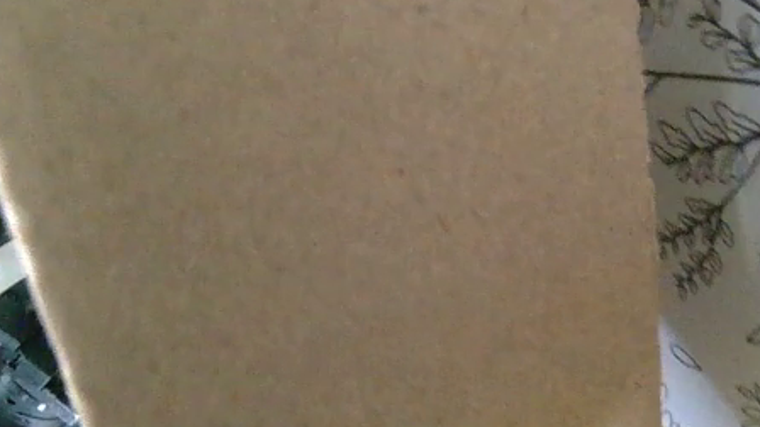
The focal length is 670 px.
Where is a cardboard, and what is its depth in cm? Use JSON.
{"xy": [301, 80], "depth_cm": 5.0}
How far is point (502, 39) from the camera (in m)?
0.055
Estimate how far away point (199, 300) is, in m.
0.052
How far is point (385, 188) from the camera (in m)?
0.054
